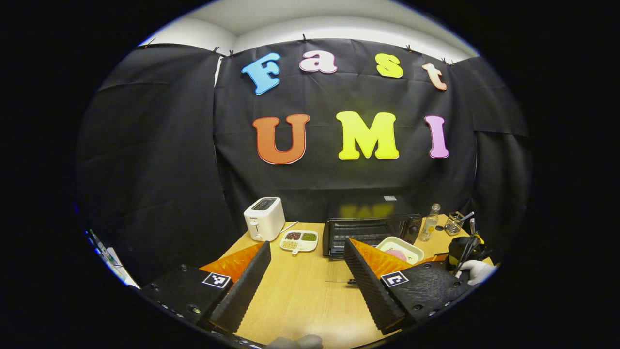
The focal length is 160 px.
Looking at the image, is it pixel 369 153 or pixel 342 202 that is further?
pixel 369 153

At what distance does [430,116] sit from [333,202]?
2.656ft

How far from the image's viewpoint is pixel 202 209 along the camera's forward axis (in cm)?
63.0

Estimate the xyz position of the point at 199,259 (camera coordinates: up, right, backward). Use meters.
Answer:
(-0.490, -0.582, -0.554)

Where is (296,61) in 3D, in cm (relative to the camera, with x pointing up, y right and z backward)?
(76.6, -7.2, -65.4)

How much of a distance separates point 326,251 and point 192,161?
0.727 meters

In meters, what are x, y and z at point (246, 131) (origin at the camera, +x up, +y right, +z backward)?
(0.283, -0.330, -0.740)

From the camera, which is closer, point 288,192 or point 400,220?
point 400,220

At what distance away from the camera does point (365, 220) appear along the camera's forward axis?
40.8 centimetres

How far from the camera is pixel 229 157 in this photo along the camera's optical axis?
74.2cm

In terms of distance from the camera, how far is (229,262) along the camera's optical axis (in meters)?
0.092

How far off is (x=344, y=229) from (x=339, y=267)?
0.623 ft

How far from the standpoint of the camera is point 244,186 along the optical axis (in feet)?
2.638

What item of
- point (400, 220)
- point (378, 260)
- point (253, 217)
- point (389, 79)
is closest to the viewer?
point (378, 260)

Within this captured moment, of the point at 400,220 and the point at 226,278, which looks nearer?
the point at 226,278

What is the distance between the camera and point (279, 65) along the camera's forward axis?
66.3cm

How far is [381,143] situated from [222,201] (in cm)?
92.4

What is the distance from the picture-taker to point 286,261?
1.511ft

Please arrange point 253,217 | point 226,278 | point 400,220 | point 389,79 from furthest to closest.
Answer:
point 389,79, point 253,217, point 400,220, point 226,278

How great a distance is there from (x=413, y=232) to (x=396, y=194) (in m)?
0.392

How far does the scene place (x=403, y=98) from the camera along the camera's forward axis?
0.656 metres

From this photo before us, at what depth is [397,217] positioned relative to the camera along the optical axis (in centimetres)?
39.2

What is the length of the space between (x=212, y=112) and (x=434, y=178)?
1323mm
